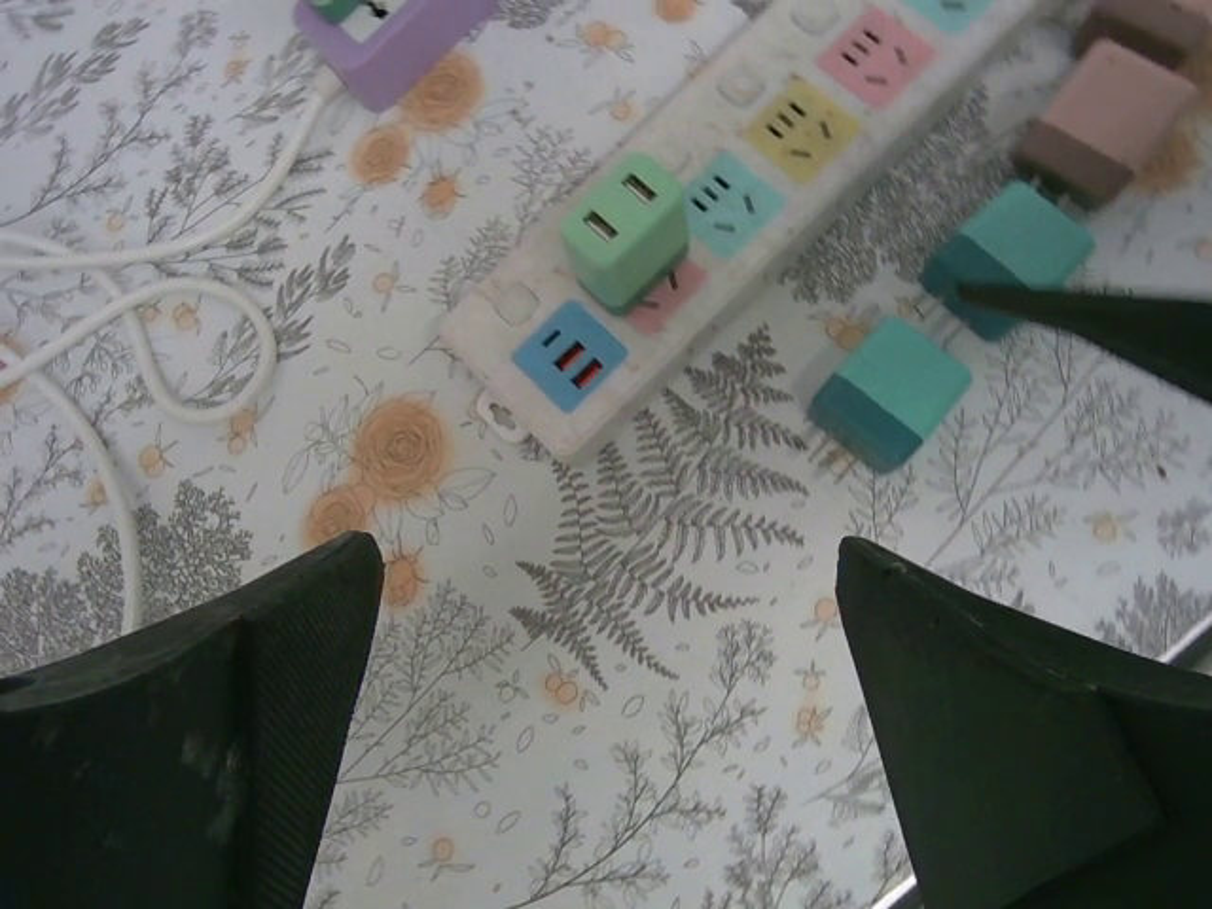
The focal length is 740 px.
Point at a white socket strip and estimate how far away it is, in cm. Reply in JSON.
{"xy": [705, 122], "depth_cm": 29.4}
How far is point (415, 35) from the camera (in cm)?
33.4
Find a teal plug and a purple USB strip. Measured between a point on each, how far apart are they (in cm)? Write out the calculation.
Teal plug: at (625, 237), depth ≈ 24.2 cm
Purple USB strip: at (385, 65), depth ≈ 33.4 cm
Offset across the image ≈ 15.0 cm
Depth offset = 33.4 - 24.2 = 9.2 cm
Total distance = √(offset across the image² + depth offset²) = √(15.0² + 9.2²) = 17.6 cm
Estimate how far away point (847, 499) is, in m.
0.291
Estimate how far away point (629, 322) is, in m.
0.285
